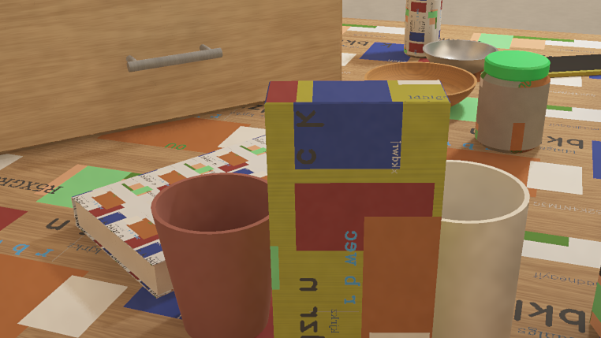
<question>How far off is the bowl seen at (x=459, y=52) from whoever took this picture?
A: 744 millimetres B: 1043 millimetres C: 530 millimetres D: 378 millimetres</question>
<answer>B</answer>
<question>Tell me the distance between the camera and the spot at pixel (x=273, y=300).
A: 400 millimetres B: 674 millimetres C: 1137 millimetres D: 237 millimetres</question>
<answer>A</answer>
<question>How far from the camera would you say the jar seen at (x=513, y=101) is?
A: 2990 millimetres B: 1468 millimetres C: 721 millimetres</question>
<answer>C</answer>
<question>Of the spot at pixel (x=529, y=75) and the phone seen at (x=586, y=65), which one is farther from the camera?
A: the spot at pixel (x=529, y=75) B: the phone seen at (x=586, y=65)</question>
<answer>B</answer>
